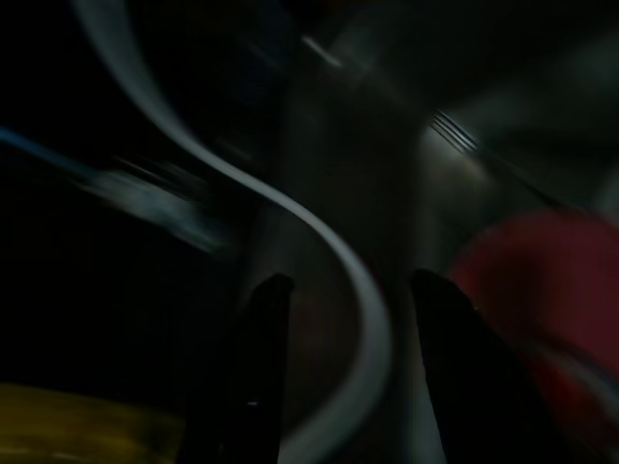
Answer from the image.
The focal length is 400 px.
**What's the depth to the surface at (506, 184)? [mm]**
471

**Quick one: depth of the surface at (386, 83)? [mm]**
456

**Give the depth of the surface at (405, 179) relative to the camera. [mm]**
478

